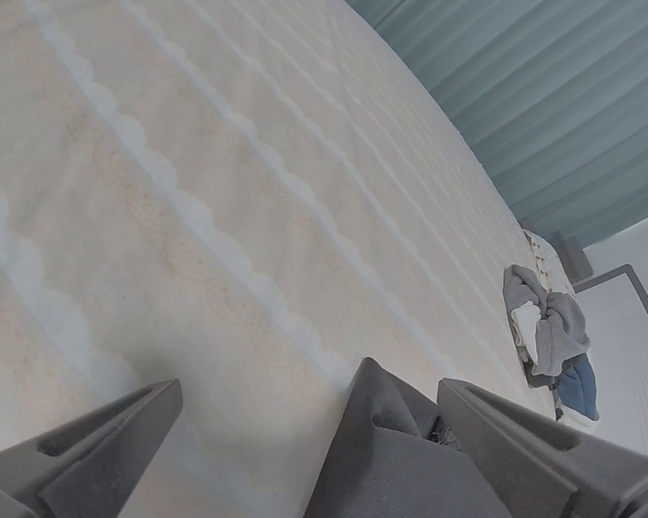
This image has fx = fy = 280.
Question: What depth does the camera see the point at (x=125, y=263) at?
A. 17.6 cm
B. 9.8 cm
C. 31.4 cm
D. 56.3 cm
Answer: B

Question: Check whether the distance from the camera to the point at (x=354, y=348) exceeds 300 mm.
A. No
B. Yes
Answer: A

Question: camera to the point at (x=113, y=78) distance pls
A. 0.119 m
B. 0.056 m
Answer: A

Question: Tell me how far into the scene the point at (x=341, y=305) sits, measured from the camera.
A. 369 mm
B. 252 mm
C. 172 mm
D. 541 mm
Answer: C

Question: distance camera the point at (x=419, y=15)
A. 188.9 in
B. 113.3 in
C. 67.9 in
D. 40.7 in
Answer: D

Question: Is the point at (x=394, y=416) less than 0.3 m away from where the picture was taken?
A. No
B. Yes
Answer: B

